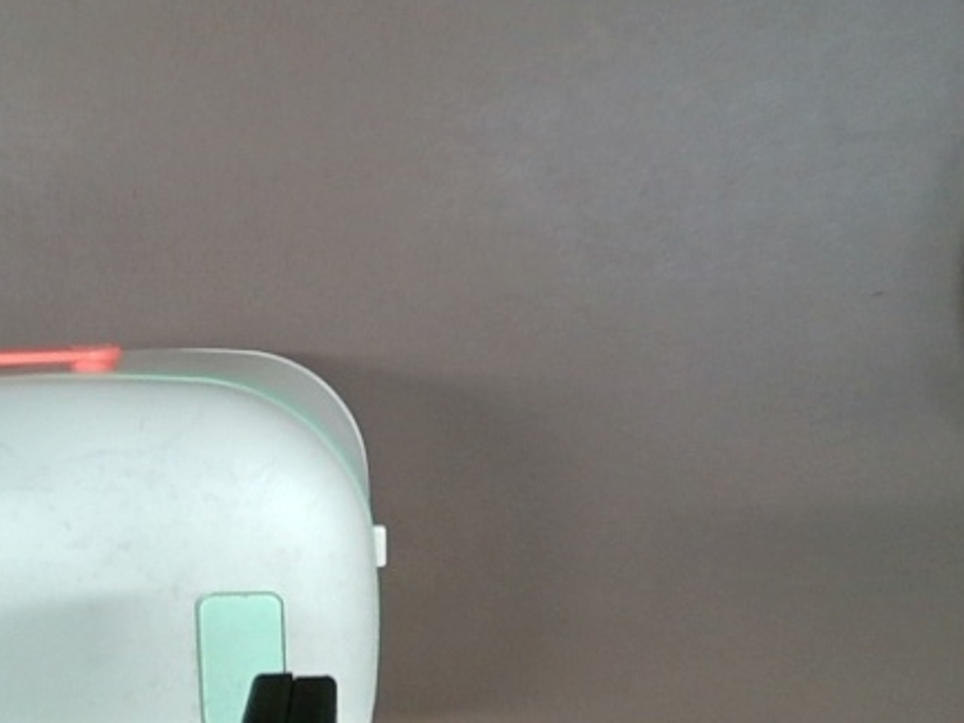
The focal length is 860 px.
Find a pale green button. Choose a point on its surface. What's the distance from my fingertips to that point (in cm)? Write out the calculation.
Where the fingertips would meet: at (302, 701), depth ≈ 15.5 cm
Pale green button: at (239, 625), depth ≈ 25.7 cm
Forward = object depth − fingertip depth = 25.7 − 15.5 = 10.2 cm
Right of the fingertips ≈ -2.5 cm
Down from the fingertips ≈ 1.3 cm
Total distance = √(forward² + right² + down²) = √(10.2² + (-2.5)² + 1.3²) = 10.6 cm
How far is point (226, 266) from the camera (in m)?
0.419
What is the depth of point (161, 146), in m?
0.411
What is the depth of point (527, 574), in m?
0.436
